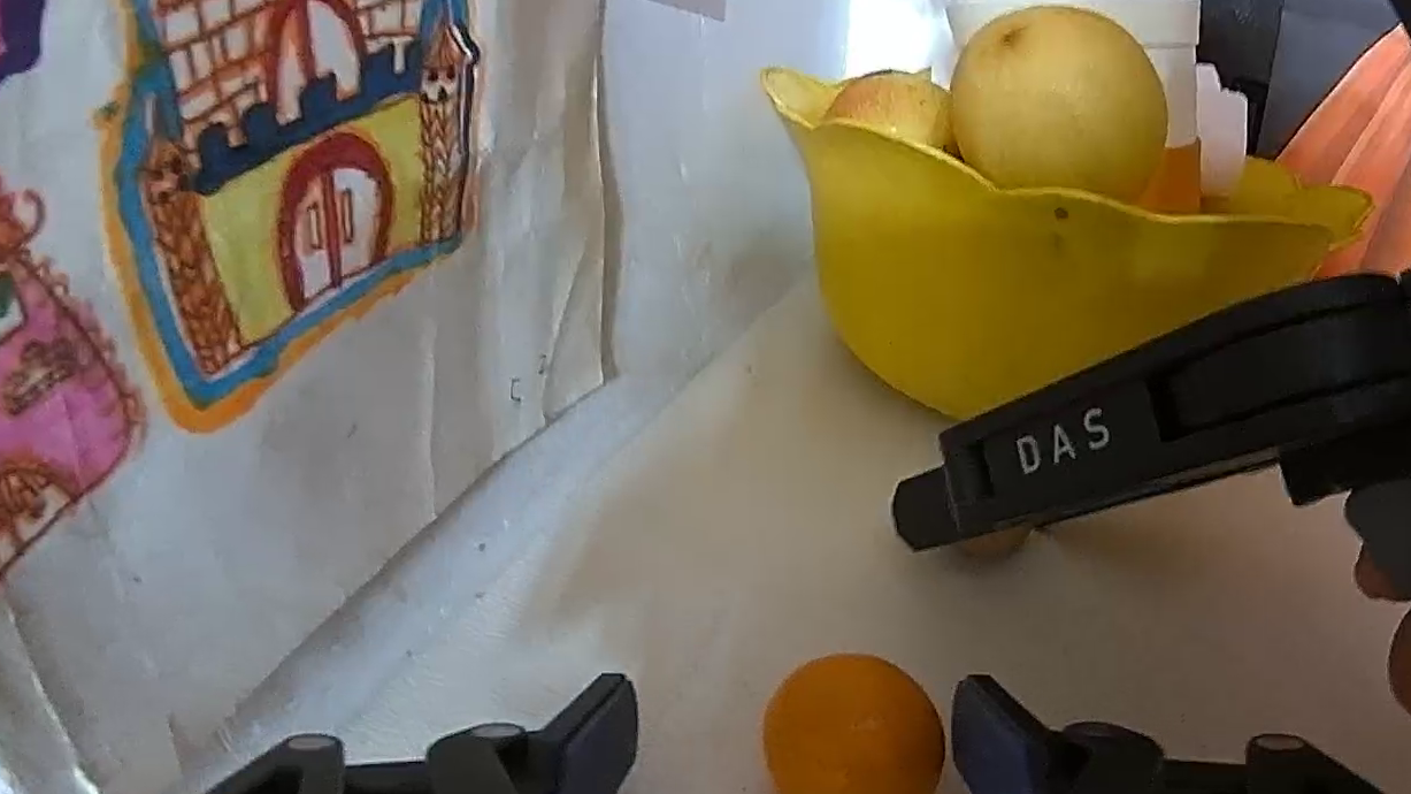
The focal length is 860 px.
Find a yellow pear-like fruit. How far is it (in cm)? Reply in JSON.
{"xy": [1057, 99], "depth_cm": 17.5}
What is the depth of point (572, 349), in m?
0.219
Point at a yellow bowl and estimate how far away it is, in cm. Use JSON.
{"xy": [967, 291], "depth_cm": 23.1}
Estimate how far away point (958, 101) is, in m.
0.193
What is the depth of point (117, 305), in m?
0.090
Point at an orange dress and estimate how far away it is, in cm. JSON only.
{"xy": [1382, 136], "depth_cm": 48.2}
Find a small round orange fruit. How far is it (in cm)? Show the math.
Pixel: (852, 739)
Endpoints: (775, 786), (934, 706)
Size in the image = sqrt((934 - 775)^2 + (786 - 706)^2) = 178 px
True size ≈ 3.3 cm
Distance from the camera = focal length * true size / size in the image = 860 * 3.3 / 178 = 15.9 cm
